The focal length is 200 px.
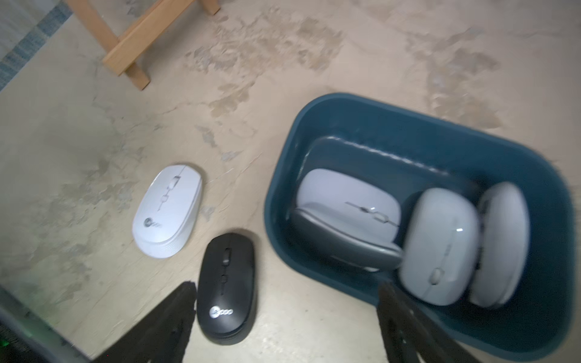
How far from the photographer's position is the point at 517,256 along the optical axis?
0.170 meters

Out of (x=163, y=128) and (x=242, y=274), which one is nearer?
(x=242, y=274)

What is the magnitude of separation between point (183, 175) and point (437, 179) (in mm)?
303

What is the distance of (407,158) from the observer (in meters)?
0.249

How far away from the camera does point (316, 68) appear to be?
0.297m

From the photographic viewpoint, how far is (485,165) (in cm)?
21.3

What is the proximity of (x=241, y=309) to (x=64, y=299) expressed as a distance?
0.210 metres

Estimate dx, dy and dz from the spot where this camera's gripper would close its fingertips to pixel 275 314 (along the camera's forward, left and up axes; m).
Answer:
(0.122, 0.013, -0.083)

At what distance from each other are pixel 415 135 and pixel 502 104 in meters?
0.165

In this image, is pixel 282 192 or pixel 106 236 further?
pixel 106 236

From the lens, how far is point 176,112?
0.934ft

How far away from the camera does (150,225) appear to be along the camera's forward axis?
21.4cm

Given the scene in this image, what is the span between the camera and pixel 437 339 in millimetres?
63

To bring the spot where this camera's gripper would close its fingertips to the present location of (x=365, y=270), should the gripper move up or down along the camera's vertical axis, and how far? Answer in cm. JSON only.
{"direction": "down", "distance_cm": 3.7}

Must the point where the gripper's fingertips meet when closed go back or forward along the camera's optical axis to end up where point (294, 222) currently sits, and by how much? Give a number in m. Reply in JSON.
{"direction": "forward", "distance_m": 0.106}

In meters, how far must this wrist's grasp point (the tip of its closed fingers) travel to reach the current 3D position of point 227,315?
0.130

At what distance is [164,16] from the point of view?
26.0cm

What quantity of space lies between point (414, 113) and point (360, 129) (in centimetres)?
5.5

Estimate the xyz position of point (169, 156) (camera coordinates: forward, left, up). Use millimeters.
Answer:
(268, 154, 28)

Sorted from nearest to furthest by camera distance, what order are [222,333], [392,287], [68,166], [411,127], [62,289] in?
[392,287], [222,333], [411,127], [62,289], [68,166]

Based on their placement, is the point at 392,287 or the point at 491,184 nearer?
the point at 392,287

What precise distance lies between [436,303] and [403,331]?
172 millimetres

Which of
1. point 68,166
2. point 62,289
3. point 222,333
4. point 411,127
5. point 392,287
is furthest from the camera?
point 68,166

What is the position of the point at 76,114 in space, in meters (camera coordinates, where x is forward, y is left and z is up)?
(0.291, 0.302, 0.087)

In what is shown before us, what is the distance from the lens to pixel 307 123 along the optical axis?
222 millimetres

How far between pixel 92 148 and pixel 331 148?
321 mm

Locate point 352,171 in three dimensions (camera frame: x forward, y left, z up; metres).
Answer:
(0.252, -0.081, 0.009)
